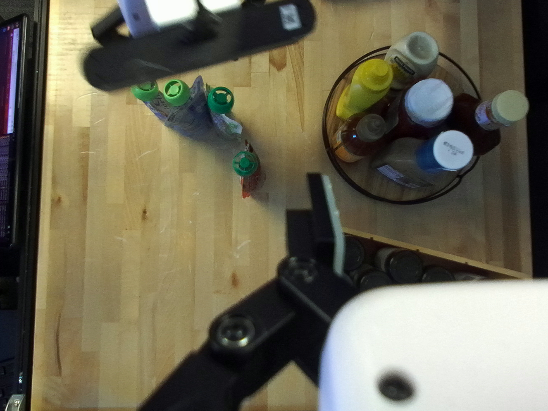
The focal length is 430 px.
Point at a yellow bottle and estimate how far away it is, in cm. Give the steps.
Position in the image: (372, 78)
Opposite edges: (351, 83), (379, 99)
Size in the image = sqrt((379 - 351)^2 + (99 - 83)^2) = 32 px
True size ≈ 4.1 cm
Distance from the camera = focal length * true size / size in the image = 430 * 4.1 / 32 = 55.1 cm
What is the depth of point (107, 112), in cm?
68.8
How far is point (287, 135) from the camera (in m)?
0.687
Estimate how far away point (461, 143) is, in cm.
44.6
